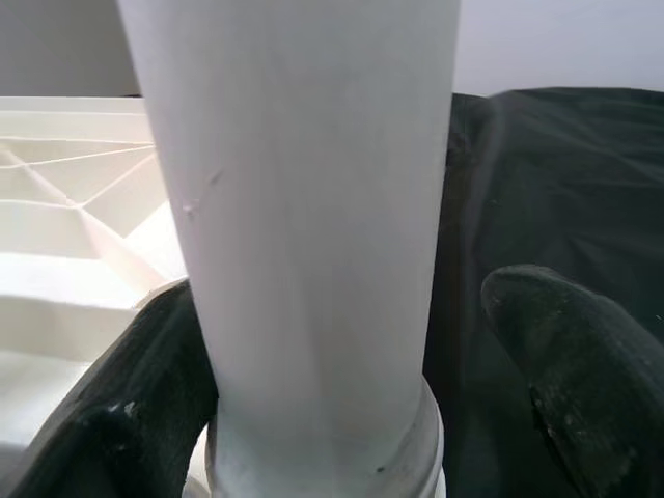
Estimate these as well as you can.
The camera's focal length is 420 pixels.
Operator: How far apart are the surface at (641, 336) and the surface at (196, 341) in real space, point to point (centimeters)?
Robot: approx 6.9cm
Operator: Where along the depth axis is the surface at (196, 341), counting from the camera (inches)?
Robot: About 2.7in.
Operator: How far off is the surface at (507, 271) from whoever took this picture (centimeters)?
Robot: Approximately 9.4cm.
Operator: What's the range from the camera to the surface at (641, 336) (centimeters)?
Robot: Depth: 6.3cm.
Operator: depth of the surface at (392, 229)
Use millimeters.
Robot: Roughly 57mm.
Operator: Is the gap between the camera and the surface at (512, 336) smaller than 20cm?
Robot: yes
